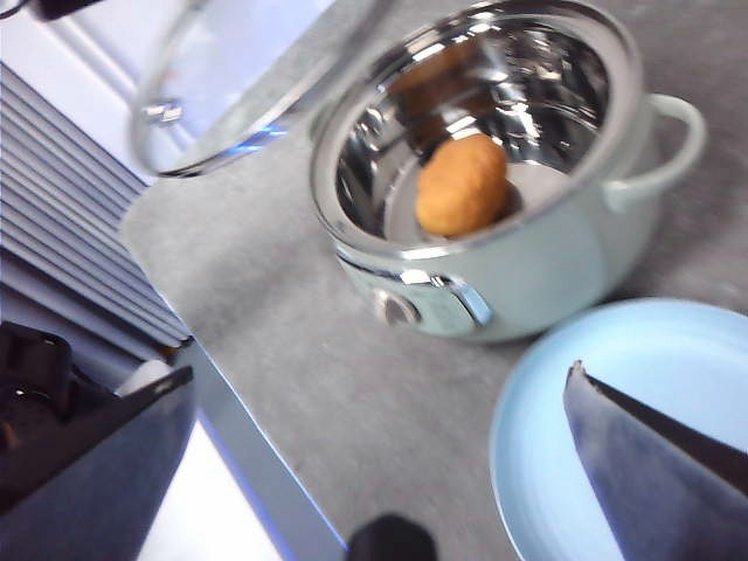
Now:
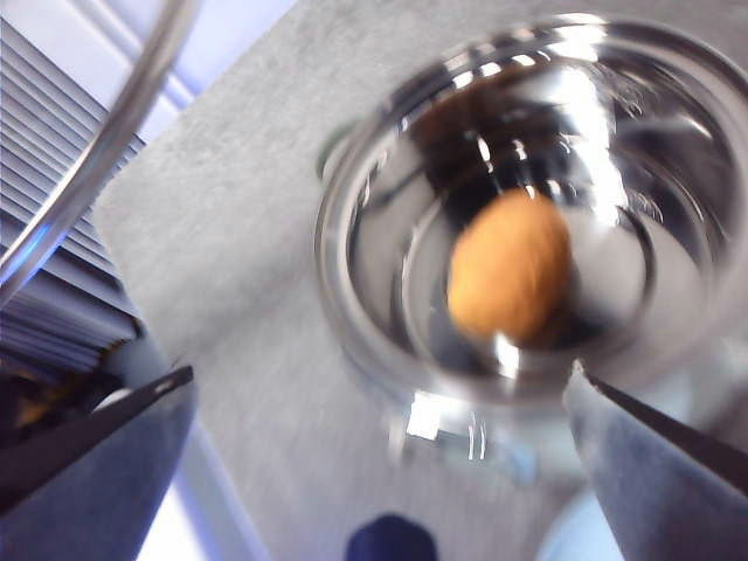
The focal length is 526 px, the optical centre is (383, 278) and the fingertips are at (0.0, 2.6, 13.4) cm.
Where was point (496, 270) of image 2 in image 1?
[450, 181]
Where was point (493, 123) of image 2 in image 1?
[446, 92]
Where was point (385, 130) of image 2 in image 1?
[366, 94]
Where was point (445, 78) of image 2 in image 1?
[407, 57]
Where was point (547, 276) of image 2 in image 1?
[488, 182]
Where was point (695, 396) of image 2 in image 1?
[598, 238]
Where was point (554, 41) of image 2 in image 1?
[475, 23]
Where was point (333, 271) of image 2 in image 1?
[325, 192]
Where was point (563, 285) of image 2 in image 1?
[503, 196]
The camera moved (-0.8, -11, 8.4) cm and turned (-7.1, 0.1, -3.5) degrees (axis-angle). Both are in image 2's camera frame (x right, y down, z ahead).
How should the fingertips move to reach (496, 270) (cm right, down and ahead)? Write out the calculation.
In image 1: (450, 181)
Lens distortion: small
Corrected for the turn = (450, 181) rotated by (7.1, -0.1, 3.5) degrees = (459, 116)
Disparity in y = 116 - 270 = -154 px
Pixels from centre = 116 - 278 = -162 px
Depth = (focal length * move down - pixels from centre * move ahead) / disparity = (526 * (-11) - (-162) * 8.4) / (-154) = (-5786 - (-1360.8)) / (-154) = -4425.2 / (-154) = 28.7 cm
Right of the camera = (x - centre x) * depth / focal length = (496 - 383) * 28.7 / 526 = 6.2 cm
Down from the camera = (y - centre y) * depth / focal length = (270 - 278) * 28.7 / 526 = -0.4 cm
From the fingertips = (right, down, depth) - fingertips = (6.2, -0.4, 28.7) - (0.0, 2.6, 13.4) = (6.2, -3.0, 15.3) cm
If I closed now, would that point be between the fingertips? no
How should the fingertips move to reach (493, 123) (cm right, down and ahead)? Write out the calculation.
In image 1: (446, 92)
Lens distortion: small
Corrected for the turn = (446, 92) rotated by (7.1, -0.1, 3.5) degrees = (462, 20)
Disparity in y = 20 - 123 = -103 px
Pixels from centre = 20 - 278 = -258 px
Depth = (focal length * move down - pixels from centre * move ahead) / disparity = (526 * (-11) - (-258) * 8.4) / (-103) = (-5786 - (-2167.2)) / (-103) = -3618.8 / (-103) = 35.1 cm
Right of the camera = (x - centre x) * depth / focal length = (493 - 383) * 35.1 / 526 = 7.3 cm
Down from the camera = (y - centre y) * depth / focal length = (123 - 278) * 35.1 / 526 = -10.3 cm
From the fingertips = (right, down, depth) - fingertips = (7.3, -10.3, 35.1) - (0.0, 2.6, 13.4) = (7.3, -12.9, 21.7) cm
If I closed now, would that point be between the fingertips? no
